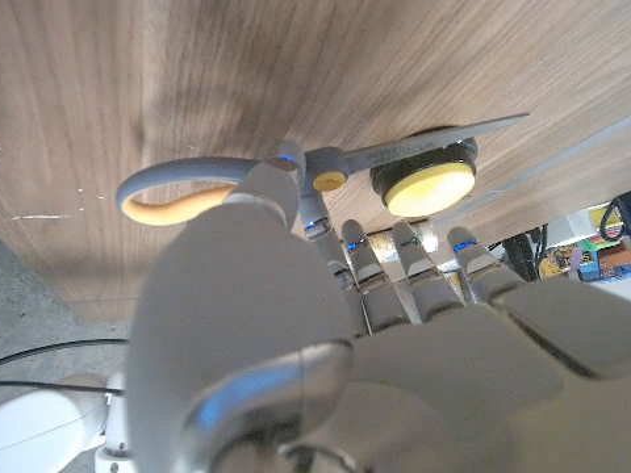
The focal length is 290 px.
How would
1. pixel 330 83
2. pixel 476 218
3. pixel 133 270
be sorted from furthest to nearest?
pixel 476 218 > pixel 133 270 > pixel 330 83

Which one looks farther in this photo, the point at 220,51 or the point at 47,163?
the point at 47,163

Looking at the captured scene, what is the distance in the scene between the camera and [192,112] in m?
0.168

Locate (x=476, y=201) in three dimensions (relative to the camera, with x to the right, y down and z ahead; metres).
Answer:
(0.203, -0.040, 0.368)

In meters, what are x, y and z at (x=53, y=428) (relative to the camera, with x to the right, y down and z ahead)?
(-0.203, 0.137, 0.221)

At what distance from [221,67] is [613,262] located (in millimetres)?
2083

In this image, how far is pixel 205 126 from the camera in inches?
7.05

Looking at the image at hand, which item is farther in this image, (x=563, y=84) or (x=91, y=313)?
(x=91, y=313)

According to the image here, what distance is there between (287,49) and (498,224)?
456 mm

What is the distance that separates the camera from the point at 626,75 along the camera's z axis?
0.201 m

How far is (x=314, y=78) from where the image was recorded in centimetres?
16.1

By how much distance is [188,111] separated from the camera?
167 mm

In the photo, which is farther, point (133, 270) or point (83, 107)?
point (133, 270)

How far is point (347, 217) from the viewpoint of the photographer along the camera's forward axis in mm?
345

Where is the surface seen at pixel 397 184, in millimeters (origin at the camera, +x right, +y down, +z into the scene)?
(65, -37, 231)

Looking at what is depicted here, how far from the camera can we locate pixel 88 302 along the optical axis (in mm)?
490

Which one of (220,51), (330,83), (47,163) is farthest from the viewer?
(47,163)

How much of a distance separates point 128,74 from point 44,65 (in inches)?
1.27

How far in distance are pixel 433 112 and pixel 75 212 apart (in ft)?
0.934

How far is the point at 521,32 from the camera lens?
157 mm

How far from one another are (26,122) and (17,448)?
0.219 m

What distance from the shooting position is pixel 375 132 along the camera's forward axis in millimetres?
211

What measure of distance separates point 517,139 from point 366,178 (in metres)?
0.131
